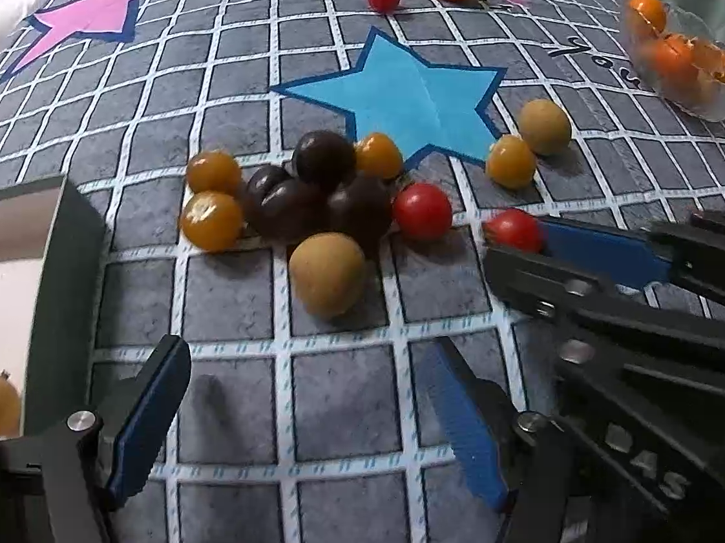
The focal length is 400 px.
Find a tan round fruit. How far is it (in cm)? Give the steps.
Location: (327, 263)
Edge pixels: (327, 233), (327, 318)
Size in pixels = 318 - 233 = 85 px
Real size ~ 2.7 cm
Depth = focal length * real size / size in pixels = 400 * 2.7 / 85 = 12.7 cm
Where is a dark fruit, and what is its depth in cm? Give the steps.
Location: (324, 157)
Edge pixels: (297, 145), (352, 174)
Size in pixels = sqrt((352 - 297)**2 + (174 - 145)**2) = 62 px
Real size ~ 2.3 cm
Depth = focal length * real size / size in pixels = 400 * 2.3 / 62 = 14.8 cm
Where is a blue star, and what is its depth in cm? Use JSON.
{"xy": [428, 105], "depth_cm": 18.4}
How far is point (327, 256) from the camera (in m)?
0.123
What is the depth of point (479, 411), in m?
0.075
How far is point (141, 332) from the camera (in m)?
0.136
